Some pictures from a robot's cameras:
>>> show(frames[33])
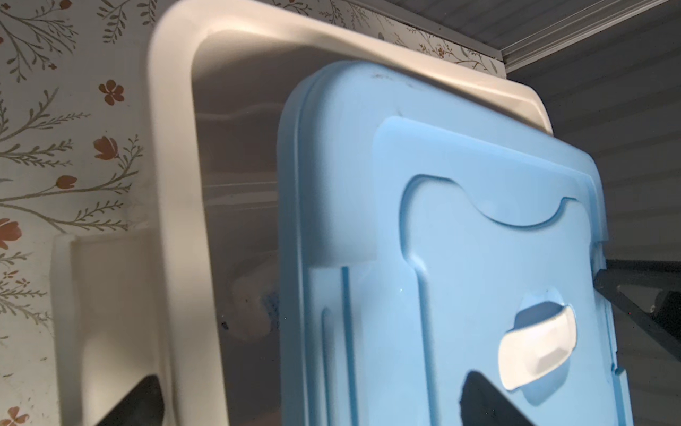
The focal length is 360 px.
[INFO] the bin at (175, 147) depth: 3.9 in
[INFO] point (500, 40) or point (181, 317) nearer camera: point (181, 317)
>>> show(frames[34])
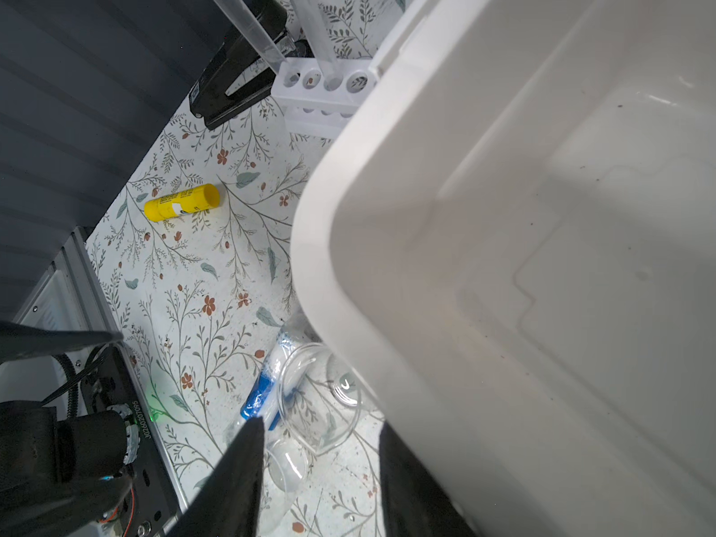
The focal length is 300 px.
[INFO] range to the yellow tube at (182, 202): 12.4 in
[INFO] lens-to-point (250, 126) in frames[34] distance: 13.0 in
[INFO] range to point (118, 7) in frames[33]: 9.8 in
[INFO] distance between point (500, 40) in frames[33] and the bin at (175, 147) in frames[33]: 31.7 in
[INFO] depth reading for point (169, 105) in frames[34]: 16.1 in
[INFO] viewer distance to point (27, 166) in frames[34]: 13.1 in
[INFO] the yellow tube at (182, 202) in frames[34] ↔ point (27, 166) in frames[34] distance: 9.2 in
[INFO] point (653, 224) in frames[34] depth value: 8.0 in
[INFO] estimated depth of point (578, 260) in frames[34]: 8.3 in
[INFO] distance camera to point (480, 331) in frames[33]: 6.5 in
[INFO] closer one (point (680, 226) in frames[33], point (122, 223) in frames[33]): point (122, 223) in frames[33]
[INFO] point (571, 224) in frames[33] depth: 10.6 in
